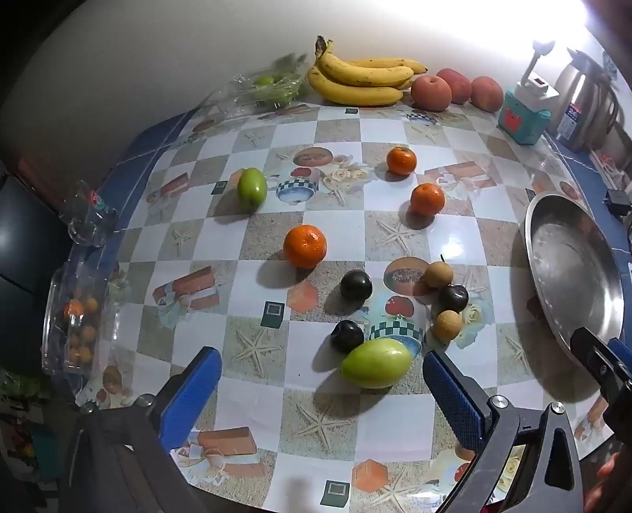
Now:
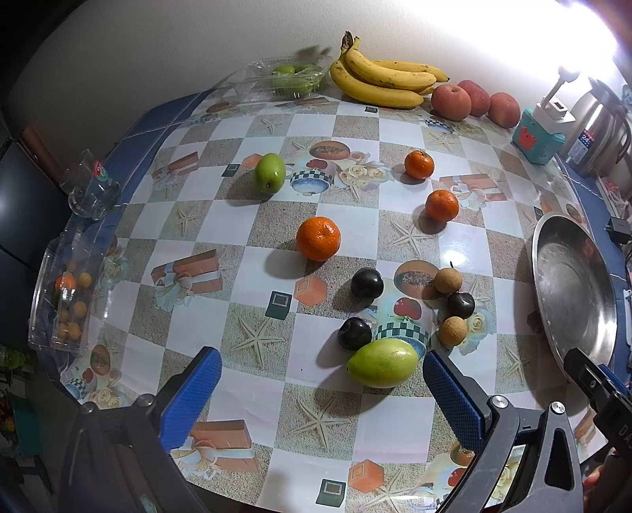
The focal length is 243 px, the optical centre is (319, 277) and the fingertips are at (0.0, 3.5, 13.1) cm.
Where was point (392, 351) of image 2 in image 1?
[383, 351]
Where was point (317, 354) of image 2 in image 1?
[313, 359]
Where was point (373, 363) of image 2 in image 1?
[365, 364]
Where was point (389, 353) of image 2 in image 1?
[380, 354]
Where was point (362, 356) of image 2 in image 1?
[354, 357]
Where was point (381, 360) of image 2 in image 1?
[374, 360]
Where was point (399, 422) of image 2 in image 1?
[399, 421]
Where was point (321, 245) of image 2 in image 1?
[306, 252]
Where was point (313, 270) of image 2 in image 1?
[304, 277]
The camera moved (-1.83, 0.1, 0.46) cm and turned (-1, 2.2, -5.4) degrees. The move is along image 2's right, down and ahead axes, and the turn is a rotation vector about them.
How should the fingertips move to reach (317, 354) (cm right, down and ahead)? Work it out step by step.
Same point in image 1: (313, 359)
Lens distortion: small
Without the rotation = (313, 359) rotated by (1, -2.2, 5.4) degrees = (296, 353)
Shift in x = 296 - 317 = -21 px
Pixels from centre = 296 - 319 = -23 px
Depth = (focal length * move right - pixels from centre * move ahead) / shift = (243 * (-1.83) - (-23) * 0.46) / (-21) = (-444.69 - (-10.58)) / (-21) = -434.11 / (-21) = 20.7 cm
Right of the camera: about -0.2 cm
Down from the camera: about 6.8 cm
From the fingertips = (right, down, depth) - fingertips = (-0.2, 6.8, 20.7) - (0.0, 3.5, 13.1) = (-0.2, 3.3, 7.6) cm
If I closed now, would that point be between the fingertips? no
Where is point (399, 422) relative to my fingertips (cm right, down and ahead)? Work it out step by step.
Same point in image 1: (399, 421)
Lens distortion: too large to triangulate
Depth by eye: about 17.2 cm
Right of the camera: about 6.8 cm
Down from the camera: about 12.4 cm
From the fingertips = (right, down, depth) - fingertips = (6.8, 12.4, 17.2) - (0.0, 3.5, 13.1) = (6.8, 8.9, 4.1) cm
If I closed now, would that point be between the fingertips? no
